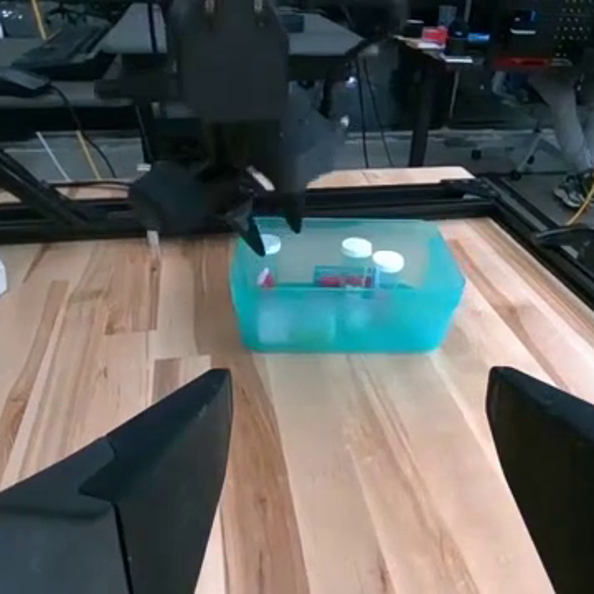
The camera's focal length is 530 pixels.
How far do the fingertips need to slide left or right to match up with the cap at (388, 261)? Report lengths in cm. No need to be exact.
right 5 cm
What depth would a depth sensor at the camera report for the cap at (388, 261)? Report lengths in cm. No need to be exact.
44 cm
Would the tool's pointing direction hit within 4 cm of the teal bin at (325, 299)? Reply YES or NO.
NO
